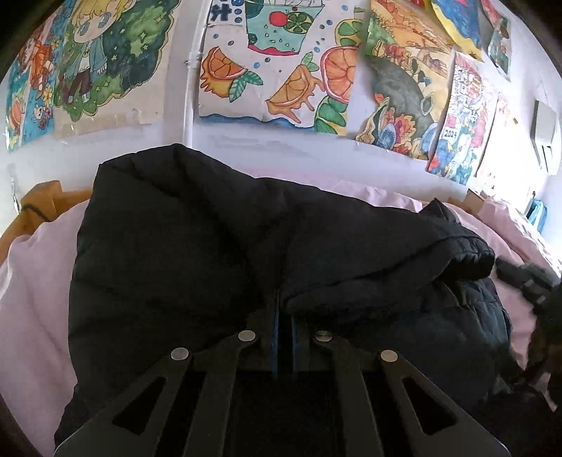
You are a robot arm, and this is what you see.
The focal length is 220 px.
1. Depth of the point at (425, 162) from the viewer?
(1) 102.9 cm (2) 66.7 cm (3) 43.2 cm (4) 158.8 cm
(3) 43.2 cm
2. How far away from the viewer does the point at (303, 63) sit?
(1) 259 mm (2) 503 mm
(1) 259 mm
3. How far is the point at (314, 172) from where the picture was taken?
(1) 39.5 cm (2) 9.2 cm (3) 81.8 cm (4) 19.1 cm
(1) 39.5 cm
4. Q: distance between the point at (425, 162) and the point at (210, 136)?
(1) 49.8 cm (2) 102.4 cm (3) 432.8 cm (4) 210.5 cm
(1) 49.8 cm
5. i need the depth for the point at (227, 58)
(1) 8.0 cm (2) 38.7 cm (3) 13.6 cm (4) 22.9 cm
(4) 22.9 cm
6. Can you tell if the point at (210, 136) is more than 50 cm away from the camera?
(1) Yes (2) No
(2) No
